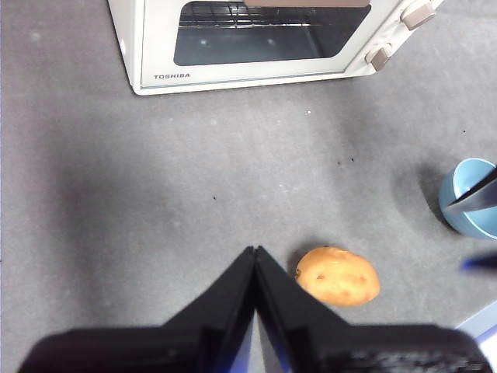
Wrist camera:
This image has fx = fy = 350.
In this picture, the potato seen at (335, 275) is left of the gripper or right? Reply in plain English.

Looks like right.

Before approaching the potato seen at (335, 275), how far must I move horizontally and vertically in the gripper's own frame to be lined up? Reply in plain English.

Move the gripper 87mm to the right and 153mm down.

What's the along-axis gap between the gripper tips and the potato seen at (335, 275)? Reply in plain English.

Looks like 220mm.

